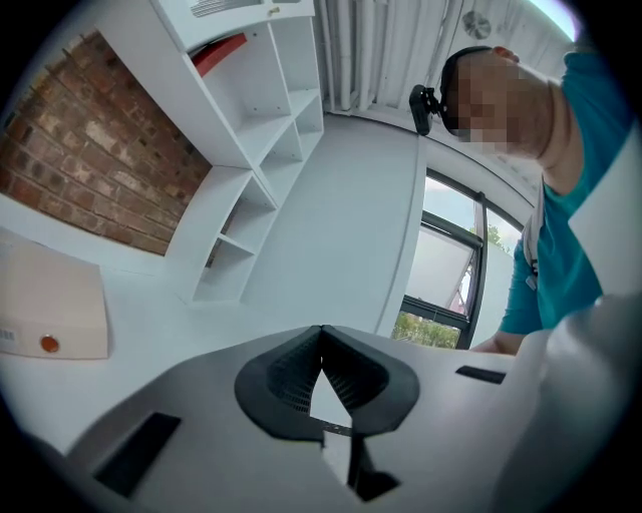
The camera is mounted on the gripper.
Which is further into the scene, the surface at <349, 278> or the surface at <440, 285>?
[A] the surface at <349, 278>
[B] the surface at <440, 285>
Answer:
B
Which is further into the scene, the surface at <242, 334> or the surface at <356, 306>?
[A] the surface at <242, 334>
[B] the surface at <356, 306>
Answer:
B
Quick one: depth of the surface at <278, 260>?
[A] 1.470 m
[B] 3.026 m
[C] 2.109 m
[D] 1.024 m
Answer:
D
camera to the surface at <288, 210> distance pls
[A] 0.779 m
[B] 1.103 m
[C] 1.563 m
[D] 2.214 m
Answer:
B
distance from camera to the surface at <334, 170>?
[A] 2.123 m
[B] 1.153 m
Answer:
B
